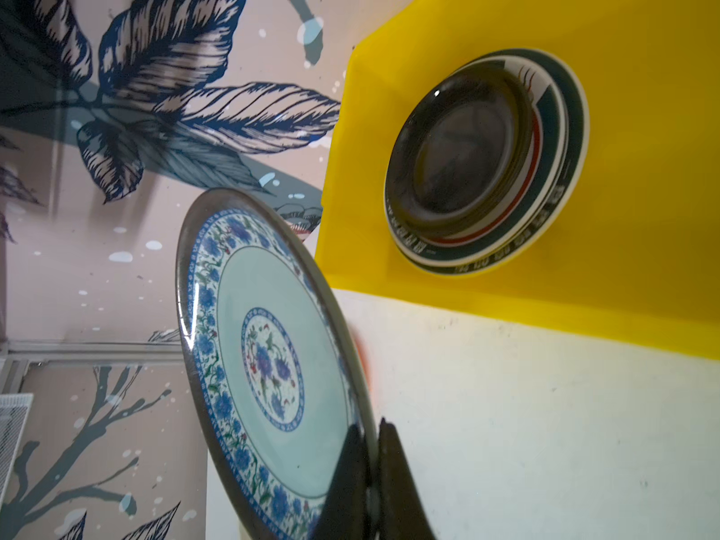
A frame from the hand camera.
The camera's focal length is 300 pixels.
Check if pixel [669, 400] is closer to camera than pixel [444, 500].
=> yes
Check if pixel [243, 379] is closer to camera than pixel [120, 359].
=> yes
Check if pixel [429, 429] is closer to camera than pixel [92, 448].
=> yes
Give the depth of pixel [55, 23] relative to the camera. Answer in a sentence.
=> It's about 0.274 m away.
